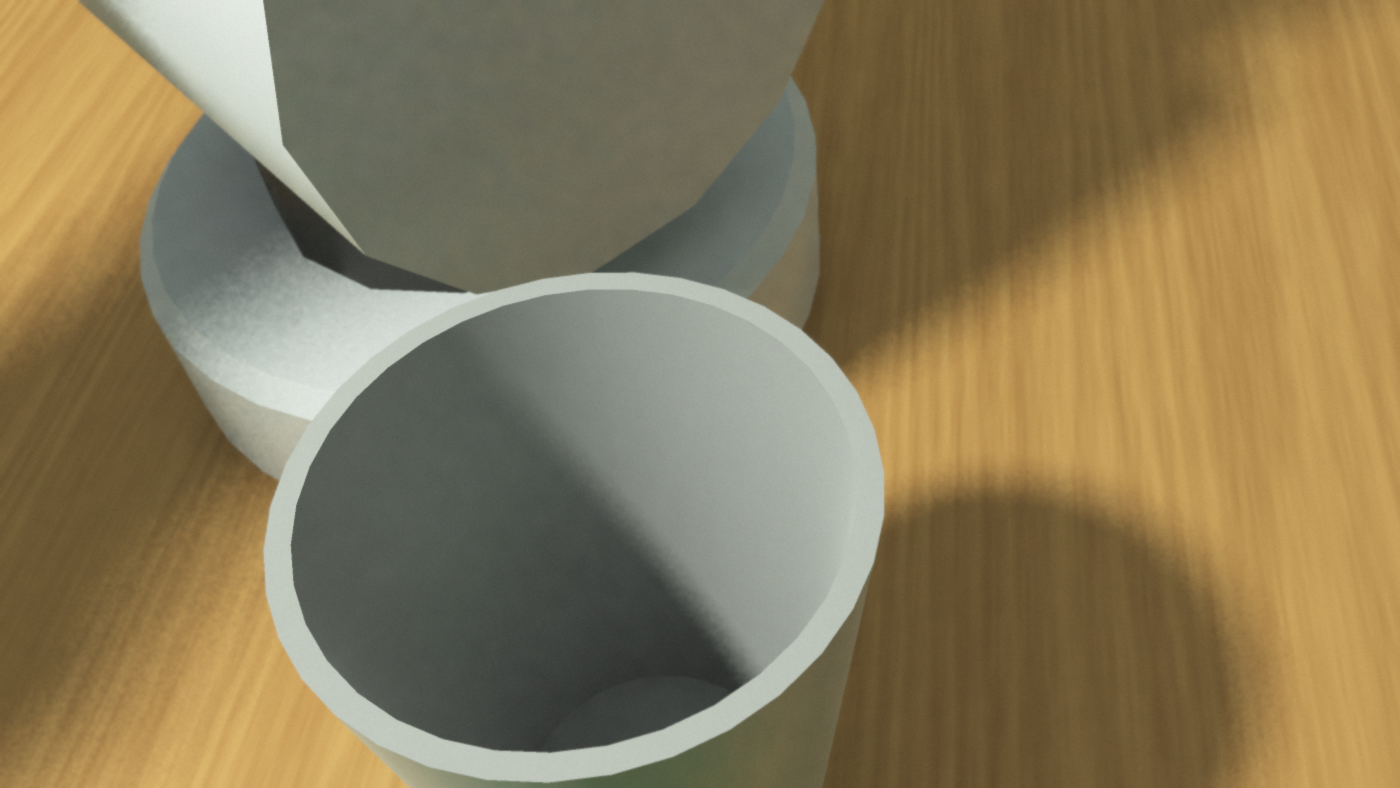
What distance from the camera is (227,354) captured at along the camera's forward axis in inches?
9.40

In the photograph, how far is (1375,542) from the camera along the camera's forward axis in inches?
9.11

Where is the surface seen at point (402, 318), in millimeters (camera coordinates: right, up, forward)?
(-53, 14, 240)

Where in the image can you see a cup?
(584, 542)

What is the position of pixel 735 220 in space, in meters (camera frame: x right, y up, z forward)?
(0.007, 0.032, 0.249)

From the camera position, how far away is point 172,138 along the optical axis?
34.2 cm

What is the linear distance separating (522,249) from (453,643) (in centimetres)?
6.3

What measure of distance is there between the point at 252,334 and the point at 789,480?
116 millimetres

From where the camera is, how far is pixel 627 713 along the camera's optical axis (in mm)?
219

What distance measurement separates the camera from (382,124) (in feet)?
0.59

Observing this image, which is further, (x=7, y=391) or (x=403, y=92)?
(x=7, y=391)

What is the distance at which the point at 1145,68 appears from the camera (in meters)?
0.32

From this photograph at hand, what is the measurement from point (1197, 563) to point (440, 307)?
14.0 centimetres

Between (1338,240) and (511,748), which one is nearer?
(511,748)

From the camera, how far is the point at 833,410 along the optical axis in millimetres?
154

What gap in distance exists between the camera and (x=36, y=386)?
11.34 inches

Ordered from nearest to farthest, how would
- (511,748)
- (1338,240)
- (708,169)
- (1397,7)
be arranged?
(511,748) → (708,169) → (1338,240) → (1397,7)

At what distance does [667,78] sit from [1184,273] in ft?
0.41
